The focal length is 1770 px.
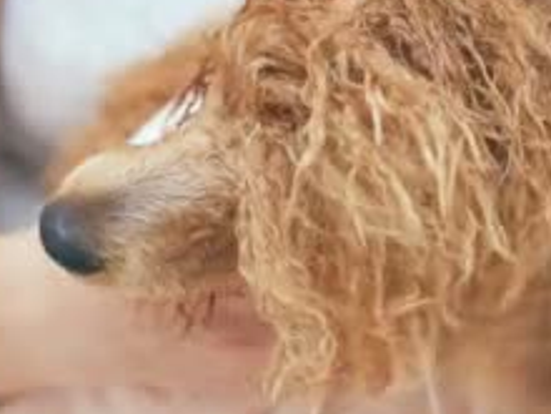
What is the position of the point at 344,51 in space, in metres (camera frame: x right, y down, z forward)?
(0.02, -0.04, 0.41)

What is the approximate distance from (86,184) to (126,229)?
0.07 ft

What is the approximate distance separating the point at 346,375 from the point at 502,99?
0.08 meters

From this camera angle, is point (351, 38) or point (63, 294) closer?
point (351, 38)

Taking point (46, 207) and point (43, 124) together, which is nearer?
point (46, 207)

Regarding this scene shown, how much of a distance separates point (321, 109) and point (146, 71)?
8.5 inches

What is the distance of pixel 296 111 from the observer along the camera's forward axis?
41 cm

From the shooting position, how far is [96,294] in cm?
48

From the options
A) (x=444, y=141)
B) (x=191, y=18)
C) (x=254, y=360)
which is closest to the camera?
(x=444, y=141)

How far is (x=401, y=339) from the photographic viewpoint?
1.36 ft

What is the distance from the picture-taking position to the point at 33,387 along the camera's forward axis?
599 mm

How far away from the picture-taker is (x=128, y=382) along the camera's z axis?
0.53 metres

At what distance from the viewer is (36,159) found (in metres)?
0.78

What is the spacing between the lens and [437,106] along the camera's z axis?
15.8 inches

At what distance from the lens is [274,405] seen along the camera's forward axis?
50 cm

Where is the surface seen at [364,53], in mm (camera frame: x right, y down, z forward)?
(21, -35, 408)

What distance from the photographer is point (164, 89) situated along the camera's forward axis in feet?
1.87

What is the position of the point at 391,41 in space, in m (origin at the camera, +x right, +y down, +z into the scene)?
(0.03, -0.04, 0.41)

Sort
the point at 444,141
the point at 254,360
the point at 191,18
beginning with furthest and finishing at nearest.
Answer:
the point at 191,18 > the point at 254,360 > the point at 444,141

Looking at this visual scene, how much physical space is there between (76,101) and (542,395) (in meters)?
0.32

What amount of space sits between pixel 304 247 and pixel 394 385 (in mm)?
62

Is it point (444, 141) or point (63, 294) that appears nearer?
point (444, 141)

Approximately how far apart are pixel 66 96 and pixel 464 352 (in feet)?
1.06
